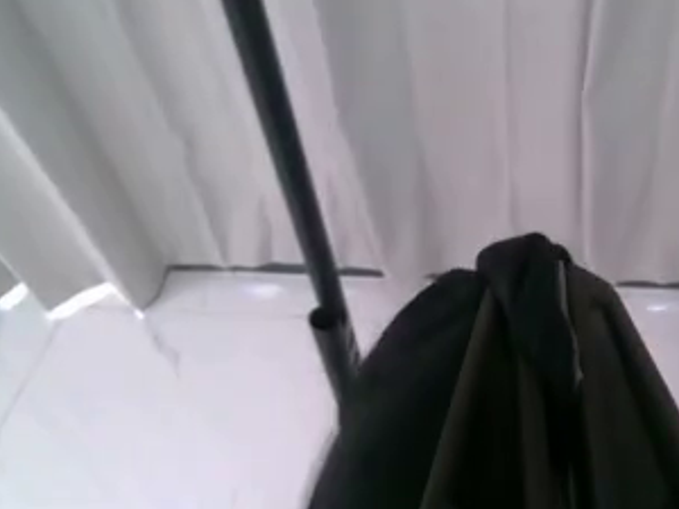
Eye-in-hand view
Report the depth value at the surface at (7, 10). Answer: The surface at (7, 10) sits about 1257 millimeters away.
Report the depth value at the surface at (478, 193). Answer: The surface at (478, 193) sits about 1428 millimeters away.
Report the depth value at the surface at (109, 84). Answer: The surface at (109, 84) sits about 1372 millimeters away.
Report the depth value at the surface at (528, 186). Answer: The surface at (528, 186) sits about 1390 millimeters away.
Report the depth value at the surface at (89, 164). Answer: The surface at (89, 164) sits about 1449 millimeters away.
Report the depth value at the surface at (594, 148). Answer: The surface at (594, 148) sits about 1281 millimeters away.
